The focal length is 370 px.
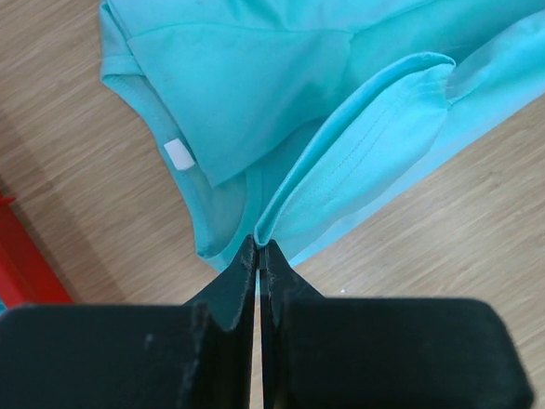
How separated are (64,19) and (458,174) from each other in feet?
1.22

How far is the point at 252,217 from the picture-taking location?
31.2 centimetres

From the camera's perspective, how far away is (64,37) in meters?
0.30

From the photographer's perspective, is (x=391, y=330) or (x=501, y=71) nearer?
(x=391, y=330)

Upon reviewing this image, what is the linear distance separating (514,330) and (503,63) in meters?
0.24

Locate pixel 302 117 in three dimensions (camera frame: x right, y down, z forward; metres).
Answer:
(0.025, -0.073, 0.307)

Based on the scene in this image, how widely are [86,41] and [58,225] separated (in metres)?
0.16

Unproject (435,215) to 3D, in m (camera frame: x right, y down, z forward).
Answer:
(0.148, 0.010, 0.332)

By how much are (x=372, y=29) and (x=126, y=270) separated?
0.30m

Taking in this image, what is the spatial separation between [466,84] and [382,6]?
10.3 centimetres

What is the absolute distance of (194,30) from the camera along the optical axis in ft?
0.97

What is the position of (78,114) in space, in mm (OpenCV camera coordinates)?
(-168, -78, 311)

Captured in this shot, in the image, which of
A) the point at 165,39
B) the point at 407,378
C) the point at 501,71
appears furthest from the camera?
the point at 165,39

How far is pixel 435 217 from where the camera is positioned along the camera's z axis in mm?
333

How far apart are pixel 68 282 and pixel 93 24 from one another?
225mm

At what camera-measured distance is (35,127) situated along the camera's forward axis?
31.0cm

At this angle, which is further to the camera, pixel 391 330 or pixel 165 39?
pixel 165 39

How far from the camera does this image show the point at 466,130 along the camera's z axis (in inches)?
10.84

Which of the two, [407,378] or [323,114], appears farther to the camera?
[323,114]

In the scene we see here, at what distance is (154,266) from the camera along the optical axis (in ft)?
1.06

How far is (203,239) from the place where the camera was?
1.033ft

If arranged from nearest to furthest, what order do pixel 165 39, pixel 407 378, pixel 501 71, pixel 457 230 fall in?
1. pixel 407 378
2. pixel 501 71
3. pixel 165 39
4. pixel 457 230

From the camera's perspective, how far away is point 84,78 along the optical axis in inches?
12.16
